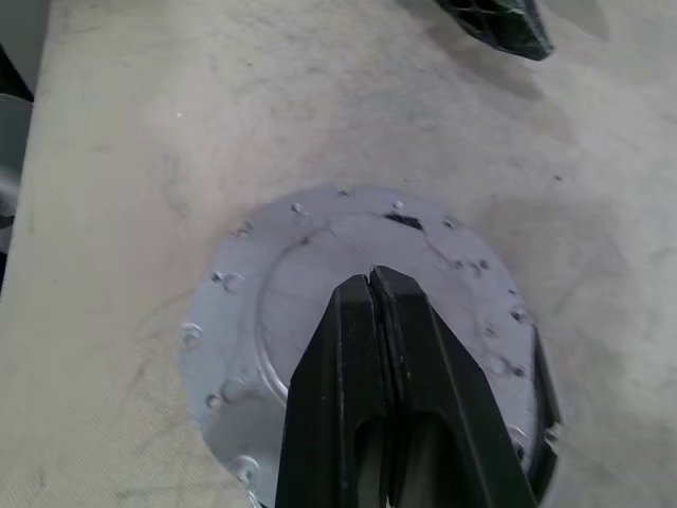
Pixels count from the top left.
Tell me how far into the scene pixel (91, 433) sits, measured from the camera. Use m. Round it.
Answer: 0.12 m
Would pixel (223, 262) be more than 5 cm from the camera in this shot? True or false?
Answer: true
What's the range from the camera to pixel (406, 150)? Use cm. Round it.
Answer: 17 cm
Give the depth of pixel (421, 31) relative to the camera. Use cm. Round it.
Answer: 19 cm
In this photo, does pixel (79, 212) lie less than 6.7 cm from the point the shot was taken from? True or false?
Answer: false
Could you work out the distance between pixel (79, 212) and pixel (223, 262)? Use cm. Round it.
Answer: 8 cm
